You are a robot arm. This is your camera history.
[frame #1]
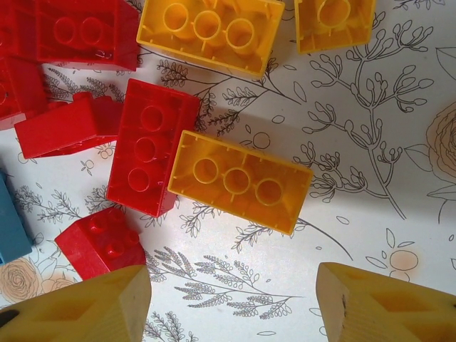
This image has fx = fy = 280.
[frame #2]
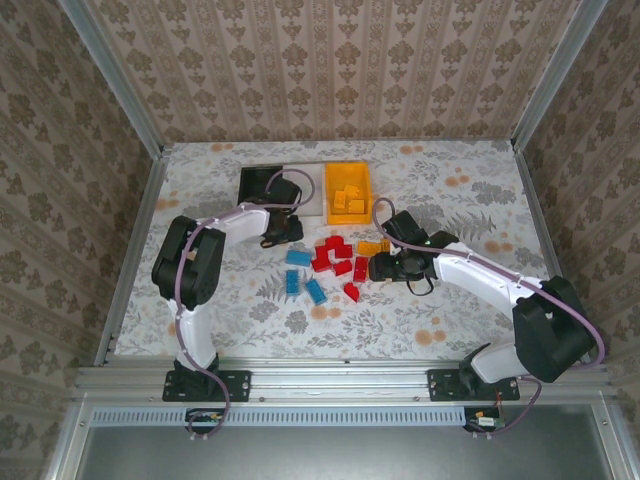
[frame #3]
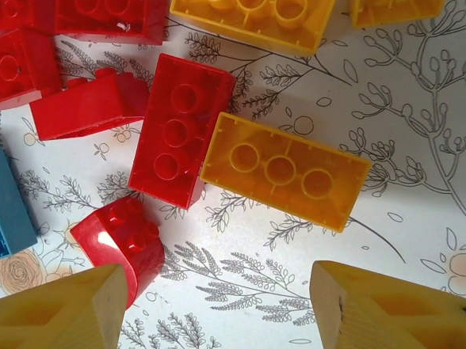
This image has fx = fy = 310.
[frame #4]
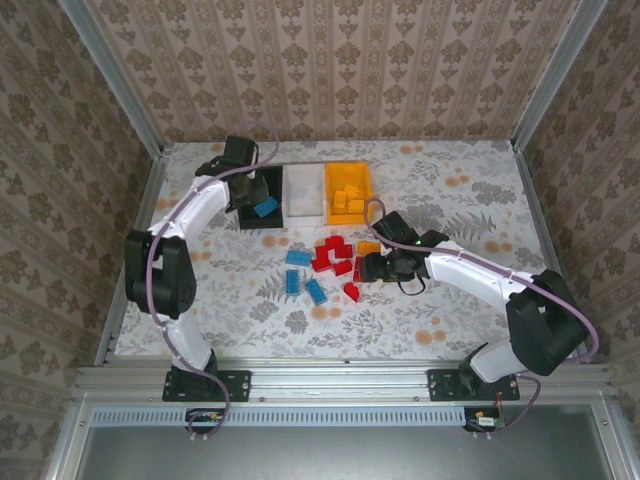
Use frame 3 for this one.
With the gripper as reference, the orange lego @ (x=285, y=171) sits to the right.
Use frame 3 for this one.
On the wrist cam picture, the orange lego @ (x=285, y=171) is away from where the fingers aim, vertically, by 0.4 inches up.
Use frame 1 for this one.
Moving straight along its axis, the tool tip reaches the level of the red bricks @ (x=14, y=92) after 3.4 inches.
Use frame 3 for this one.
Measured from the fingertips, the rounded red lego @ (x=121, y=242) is 2.7 inches away.
